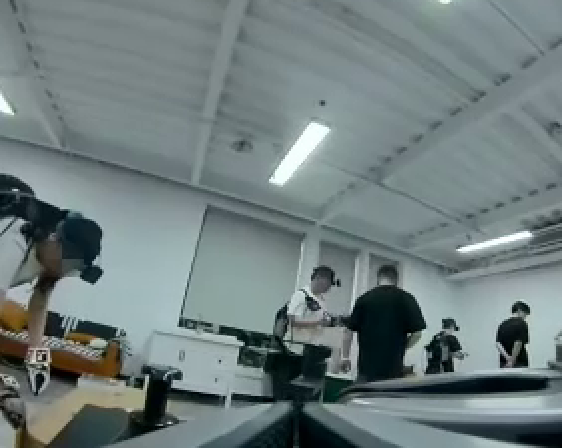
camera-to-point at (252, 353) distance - 3.85 m
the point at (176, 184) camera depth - 4.16 m
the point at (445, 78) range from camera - 2.05 m
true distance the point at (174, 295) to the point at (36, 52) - 3.11 m
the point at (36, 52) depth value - 2.24 m
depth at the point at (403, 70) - 2.09 m
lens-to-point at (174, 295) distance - 3.70 m
